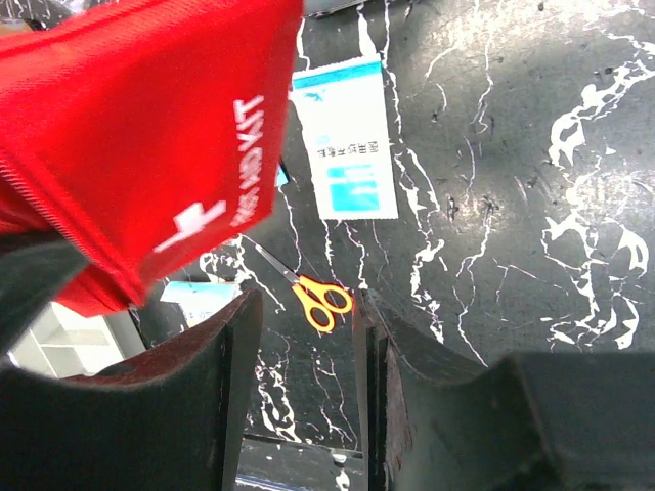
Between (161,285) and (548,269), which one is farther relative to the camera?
(161,285)

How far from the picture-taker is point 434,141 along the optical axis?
245 mm

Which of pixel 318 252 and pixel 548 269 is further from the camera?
pixel 318 252

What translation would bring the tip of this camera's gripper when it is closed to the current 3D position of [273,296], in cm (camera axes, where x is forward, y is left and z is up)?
(19.7, 3.9, -2.3)

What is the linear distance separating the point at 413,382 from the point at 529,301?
0.232 m

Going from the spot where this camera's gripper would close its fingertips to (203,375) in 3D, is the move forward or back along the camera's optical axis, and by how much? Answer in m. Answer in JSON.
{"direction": "back", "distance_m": 0.070}

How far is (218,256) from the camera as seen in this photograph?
1.158 ft

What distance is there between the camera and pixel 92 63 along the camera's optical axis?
3.97 inches

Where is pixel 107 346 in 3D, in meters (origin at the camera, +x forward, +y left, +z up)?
(0.476, 0.262, -0.116)

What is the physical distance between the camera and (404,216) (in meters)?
0.271

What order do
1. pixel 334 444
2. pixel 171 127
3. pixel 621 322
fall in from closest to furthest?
pixel 171 127
pixel 621 322
pixel 334 444

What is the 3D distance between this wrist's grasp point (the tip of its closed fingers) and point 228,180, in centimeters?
5.6

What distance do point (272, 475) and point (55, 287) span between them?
377 millimetres

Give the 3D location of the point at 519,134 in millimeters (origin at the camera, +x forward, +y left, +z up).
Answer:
(225, -108, 65)

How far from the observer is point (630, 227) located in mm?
221

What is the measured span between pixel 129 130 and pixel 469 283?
0.740 feet

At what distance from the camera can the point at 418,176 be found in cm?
25.8

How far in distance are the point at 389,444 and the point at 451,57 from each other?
21.2 centimetres

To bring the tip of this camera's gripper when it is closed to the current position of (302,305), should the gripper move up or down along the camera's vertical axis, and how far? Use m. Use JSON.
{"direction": "down", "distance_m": 0.030}

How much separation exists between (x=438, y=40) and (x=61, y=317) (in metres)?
0.522

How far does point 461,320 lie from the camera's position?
0.285 metres

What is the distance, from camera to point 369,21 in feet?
0.764

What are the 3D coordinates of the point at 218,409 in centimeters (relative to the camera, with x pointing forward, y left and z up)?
(9.1, 2.5, -3.7)

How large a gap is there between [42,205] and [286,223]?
8.00 inches

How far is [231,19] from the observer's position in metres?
0.114

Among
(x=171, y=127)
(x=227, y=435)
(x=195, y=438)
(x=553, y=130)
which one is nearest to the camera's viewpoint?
(x=195, y=438)

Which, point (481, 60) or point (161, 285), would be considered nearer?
point (481, 60)
